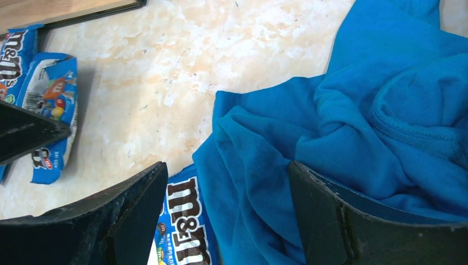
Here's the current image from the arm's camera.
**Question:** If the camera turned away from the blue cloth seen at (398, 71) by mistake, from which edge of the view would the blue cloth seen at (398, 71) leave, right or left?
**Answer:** Right.

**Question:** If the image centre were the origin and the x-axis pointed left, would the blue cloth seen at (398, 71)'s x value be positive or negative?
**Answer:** Negative.

